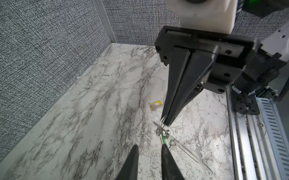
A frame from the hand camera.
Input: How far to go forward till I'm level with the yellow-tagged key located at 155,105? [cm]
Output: about 26.7 cm
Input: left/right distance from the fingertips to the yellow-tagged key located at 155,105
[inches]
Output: 1.2 in right
